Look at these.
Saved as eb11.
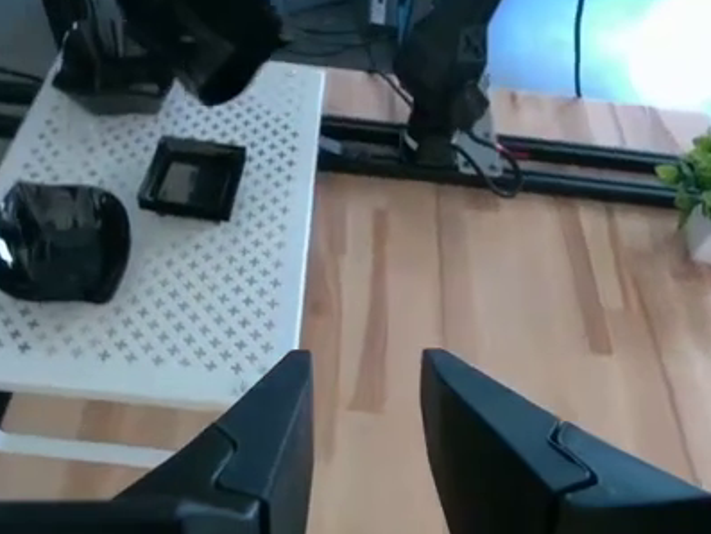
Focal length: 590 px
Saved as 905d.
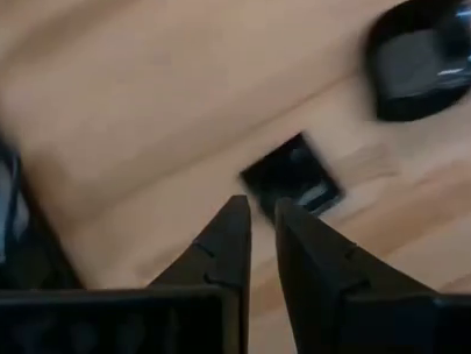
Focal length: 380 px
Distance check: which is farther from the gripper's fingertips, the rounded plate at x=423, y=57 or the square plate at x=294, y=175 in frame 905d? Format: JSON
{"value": "rounded plate"}

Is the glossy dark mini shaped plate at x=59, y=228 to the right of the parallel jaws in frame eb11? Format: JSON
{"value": false}

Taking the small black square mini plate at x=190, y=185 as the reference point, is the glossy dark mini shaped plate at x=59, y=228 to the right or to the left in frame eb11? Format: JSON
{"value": "left"}

